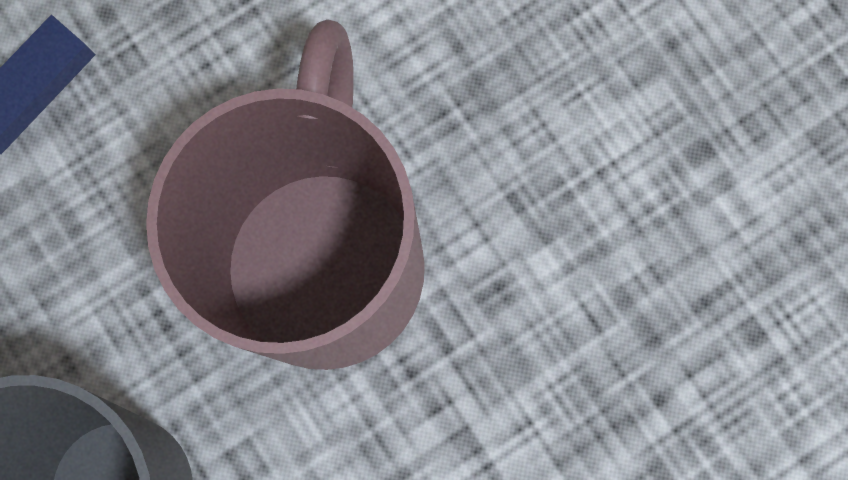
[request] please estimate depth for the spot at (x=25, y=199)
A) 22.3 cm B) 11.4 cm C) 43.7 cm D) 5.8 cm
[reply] C)
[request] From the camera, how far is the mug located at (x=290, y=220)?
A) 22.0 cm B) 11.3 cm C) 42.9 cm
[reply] C)
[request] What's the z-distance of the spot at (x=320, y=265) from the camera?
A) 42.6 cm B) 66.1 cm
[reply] A)
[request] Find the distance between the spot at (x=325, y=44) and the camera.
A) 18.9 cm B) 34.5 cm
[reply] B)
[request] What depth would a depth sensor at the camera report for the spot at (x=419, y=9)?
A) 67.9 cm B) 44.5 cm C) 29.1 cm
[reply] B)
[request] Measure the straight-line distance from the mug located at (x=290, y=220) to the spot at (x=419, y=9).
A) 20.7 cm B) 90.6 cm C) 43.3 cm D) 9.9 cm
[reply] D)
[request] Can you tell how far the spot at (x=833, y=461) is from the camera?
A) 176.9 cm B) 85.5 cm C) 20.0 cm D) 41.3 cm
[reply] D)
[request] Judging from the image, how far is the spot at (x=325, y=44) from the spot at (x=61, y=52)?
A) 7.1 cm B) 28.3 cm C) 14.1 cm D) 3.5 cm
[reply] C)
